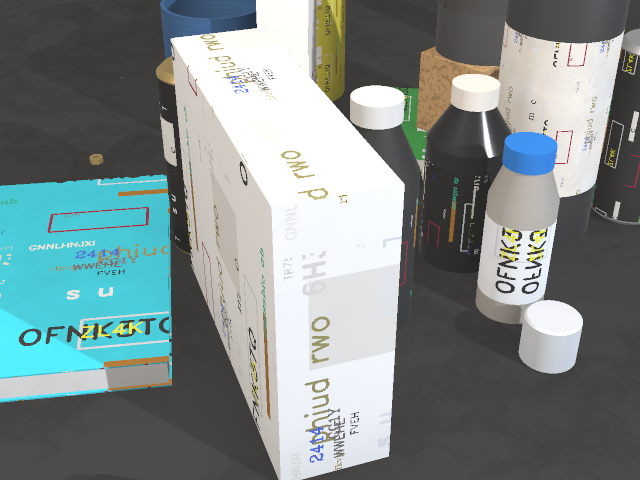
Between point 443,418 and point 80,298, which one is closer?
point 443,418

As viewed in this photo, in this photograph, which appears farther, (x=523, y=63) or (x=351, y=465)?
(x=523, y=63)

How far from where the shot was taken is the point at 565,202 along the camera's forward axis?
0.619 meters

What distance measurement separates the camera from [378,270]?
39.9 centimetres

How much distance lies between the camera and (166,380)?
51.4cm

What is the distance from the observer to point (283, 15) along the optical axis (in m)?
0.664

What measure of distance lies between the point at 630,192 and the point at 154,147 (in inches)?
15.25

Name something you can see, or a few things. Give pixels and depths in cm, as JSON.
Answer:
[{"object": "box", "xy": [291, 248], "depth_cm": 37.7}]

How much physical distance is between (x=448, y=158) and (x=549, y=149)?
2.97 inches

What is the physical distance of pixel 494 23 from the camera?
2.278 feet

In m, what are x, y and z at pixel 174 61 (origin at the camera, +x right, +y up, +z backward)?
(-0.086, 0.105, -0.529)

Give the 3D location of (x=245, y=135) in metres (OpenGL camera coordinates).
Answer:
(-0.035, 0.049, -0.417)

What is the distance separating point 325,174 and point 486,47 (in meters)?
0.366

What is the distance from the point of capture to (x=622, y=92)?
2.017 ft

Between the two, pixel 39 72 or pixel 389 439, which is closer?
pixel 389 439

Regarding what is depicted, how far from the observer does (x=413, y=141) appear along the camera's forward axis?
0.754 m

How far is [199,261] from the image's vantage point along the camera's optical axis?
0.576m

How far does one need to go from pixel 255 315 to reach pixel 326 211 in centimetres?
8.5
